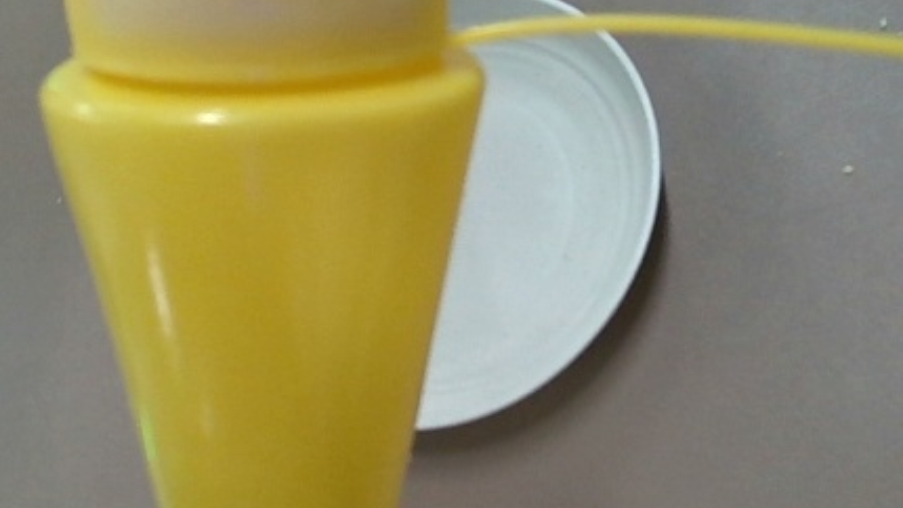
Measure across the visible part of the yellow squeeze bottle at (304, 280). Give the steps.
True span ≈ 3.3 cm
Edges: (112, 331), (447, 243)
Span in pixels = sqrt((447 - 112)^2 + (331 - 243)^2) = 346 px
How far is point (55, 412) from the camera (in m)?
0.461
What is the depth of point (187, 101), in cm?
6.5
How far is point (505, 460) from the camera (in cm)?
32.4
